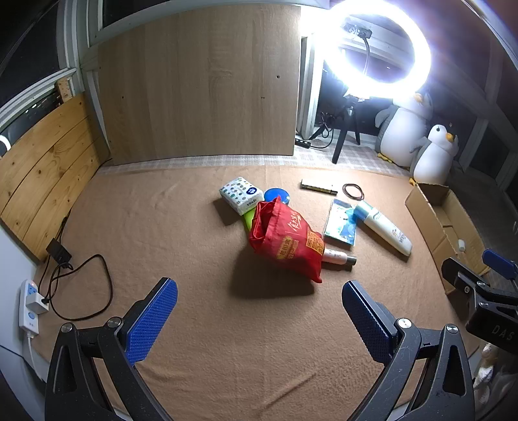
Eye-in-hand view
Could you tell me how long the red bag is in the real world? (in m) -> 0.11 m
how far between the large white bottle at (375,220) and the red bag at (281,234)
(in m) -> 0.20 m
